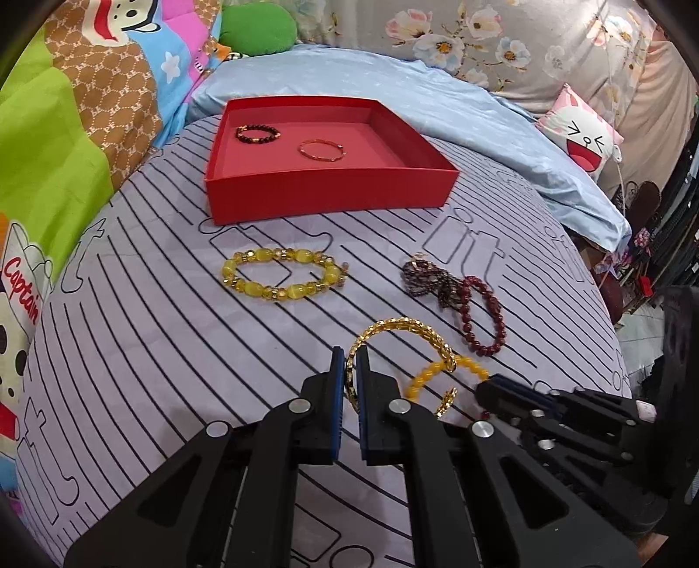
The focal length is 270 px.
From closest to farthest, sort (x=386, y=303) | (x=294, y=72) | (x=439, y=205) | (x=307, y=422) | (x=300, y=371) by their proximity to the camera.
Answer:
(x=307, y=422), (x=300, y=371), (x=386, y=303), (x=439, y=205), (x=294, y=72)

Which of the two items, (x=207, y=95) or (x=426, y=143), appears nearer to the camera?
(x=426, y=143)

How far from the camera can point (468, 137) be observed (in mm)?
421

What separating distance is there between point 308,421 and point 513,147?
646 mm

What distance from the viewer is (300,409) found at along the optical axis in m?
0.08

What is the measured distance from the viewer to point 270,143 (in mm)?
313

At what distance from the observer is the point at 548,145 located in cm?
67.6

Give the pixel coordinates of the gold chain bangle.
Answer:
[404, 334]

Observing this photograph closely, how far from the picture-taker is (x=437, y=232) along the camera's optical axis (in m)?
0.26

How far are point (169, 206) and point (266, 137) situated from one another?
0.543 ft

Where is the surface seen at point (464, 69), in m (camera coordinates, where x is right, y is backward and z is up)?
(0.522, -0.843, 0.973)

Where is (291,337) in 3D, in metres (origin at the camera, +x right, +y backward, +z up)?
(-0.038, -0.172, -0.035)

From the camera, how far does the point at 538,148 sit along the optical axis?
0.55 meters

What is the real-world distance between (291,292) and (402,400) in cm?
12.5

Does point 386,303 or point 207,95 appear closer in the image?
point 386,303

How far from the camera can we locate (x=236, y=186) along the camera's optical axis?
7.35 inches

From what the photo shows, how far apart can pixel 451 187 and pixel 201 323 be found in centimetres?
26.4

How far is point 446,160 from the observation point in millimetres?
258
